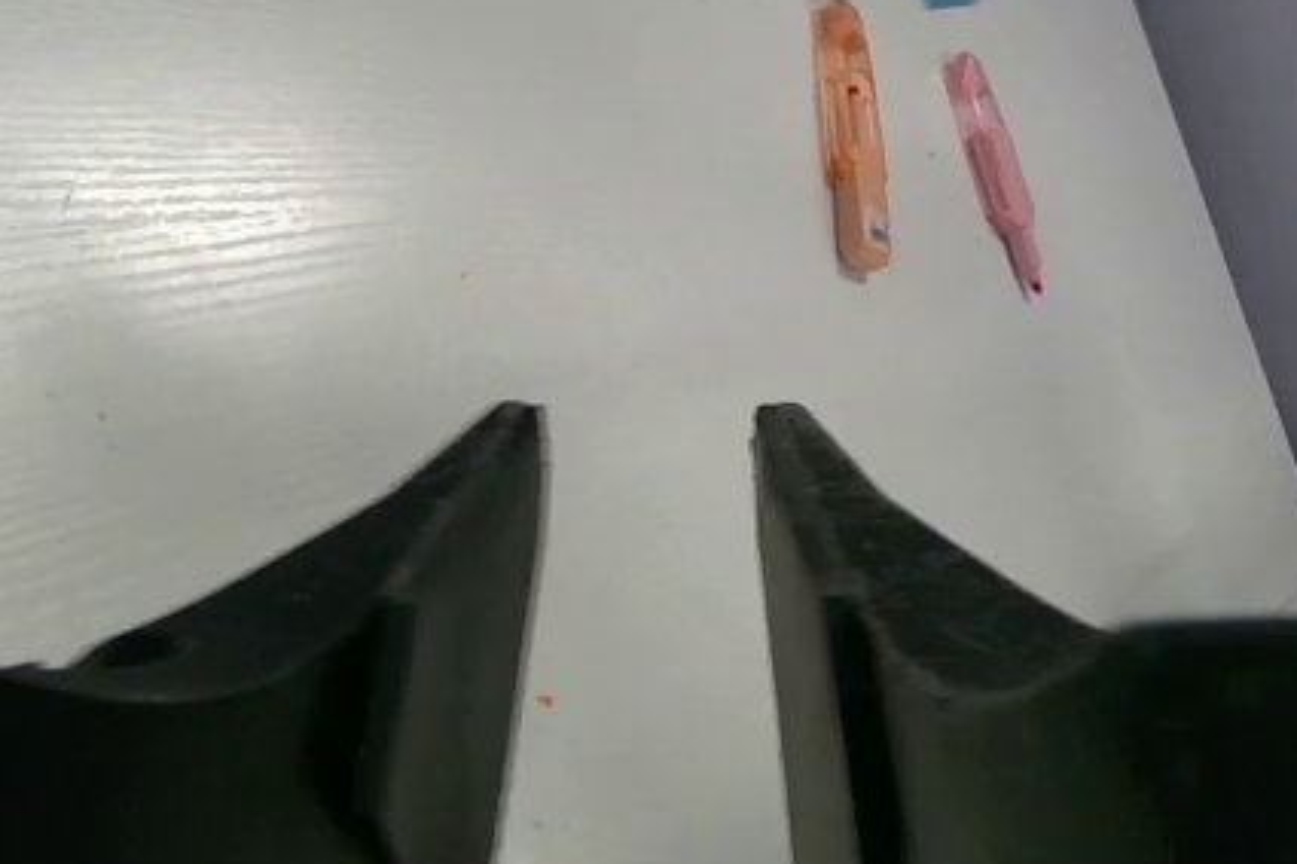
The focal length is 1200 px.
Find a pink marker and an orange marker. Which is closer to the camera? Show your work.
Pink marker: at (981, 129), depth ≈ 54.9 cm
Orange marker: at (846, 83), depth ≈ 48.1 cm
Depths: 48.1 < 54.9
Closer to the camera: orange marker
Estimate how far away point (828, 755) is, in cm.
8.1
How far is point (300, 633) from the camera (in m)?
0.076
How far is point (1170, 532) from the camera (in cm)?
58.6
